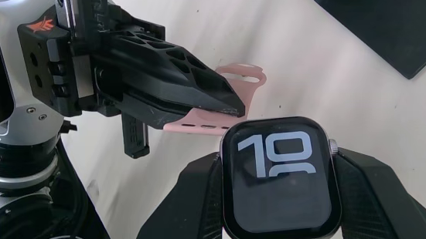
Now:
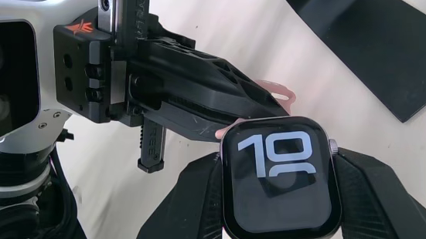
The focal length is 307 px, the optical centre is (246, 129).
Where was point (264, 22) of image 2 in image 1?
out of view
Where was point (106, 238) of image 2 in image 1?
[117, 227]
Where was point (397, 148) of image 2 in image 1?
[403, 106]
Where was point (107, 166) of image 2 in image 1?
[116, 156]
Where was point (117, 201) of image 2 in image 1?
[126, 190]
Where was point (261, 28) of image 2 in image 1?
[259, 2]
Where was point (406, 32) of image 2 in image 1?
out of view
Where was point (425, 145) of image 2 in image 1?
out of view
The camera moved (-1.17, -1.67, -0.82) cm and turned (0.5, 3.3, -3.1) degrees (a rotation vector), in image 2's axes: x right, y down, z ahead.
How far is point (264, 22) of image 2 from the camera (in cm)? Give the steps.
Same point in image 1: out of view, so can't triangulate
Depth ≈ 27.2 cm
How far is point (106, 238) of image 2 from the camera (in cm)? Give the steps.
Same point in image 1: (117, 227)
Lens distortion: small
Corrected for the turn = (117, 227) rotated by (-0.5, -3.3, 3.1) degrees = (90, 225)
Shift in x = 90 - 106 = -16 px
Pixels from centre = 90 - 246 = -156 px
Depth = (focal length × move right - pixels from centre × move ahead) / shift = (307 × (-1.17) - (-156) × (-0.82)) / (-16) = (-359.19 - 127.92) / (-16) = -487.11 / (-16) = 30.4 cm
